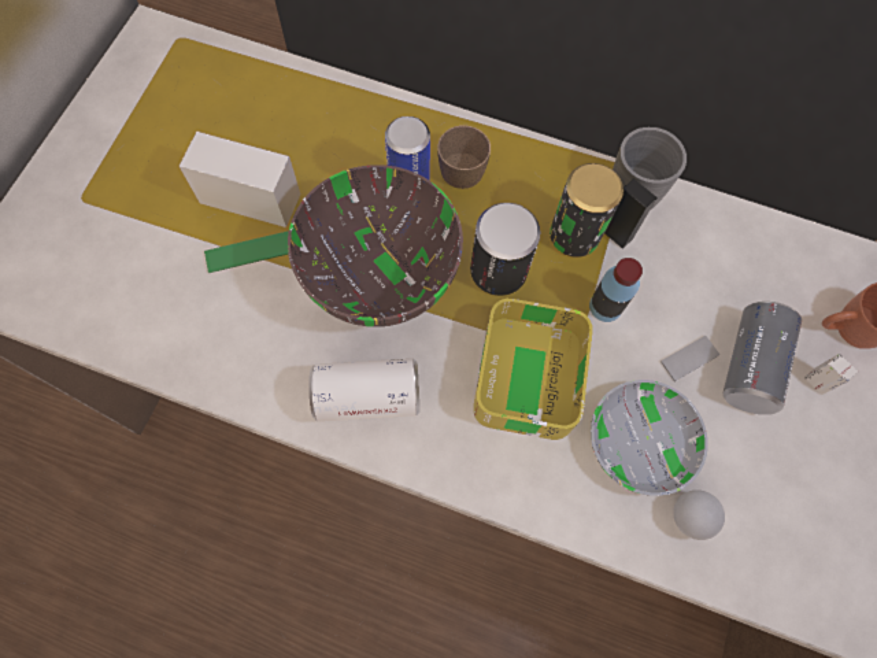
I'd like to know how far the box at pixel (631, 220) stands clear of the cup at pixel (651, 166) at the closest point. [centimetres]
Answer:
2.0
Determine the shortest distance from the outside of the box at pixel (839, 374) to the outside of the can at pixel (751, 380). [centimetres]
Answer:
3.2
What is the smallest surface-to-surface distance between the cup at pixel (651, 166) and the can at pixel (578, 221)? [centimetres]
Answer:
3.8
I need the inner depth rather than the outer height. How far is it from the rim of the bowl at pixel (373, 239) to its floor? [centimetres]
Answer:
10.2
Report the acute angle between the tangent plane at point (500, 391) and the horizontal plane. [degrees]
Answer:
0
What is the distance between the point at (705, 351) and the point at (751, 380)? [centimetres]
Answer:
8.2
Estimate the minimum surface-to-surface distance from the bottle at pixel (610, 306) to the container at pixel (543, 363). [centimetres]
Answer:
3.3
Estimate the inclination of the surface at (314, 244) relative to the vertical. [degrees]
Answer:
28
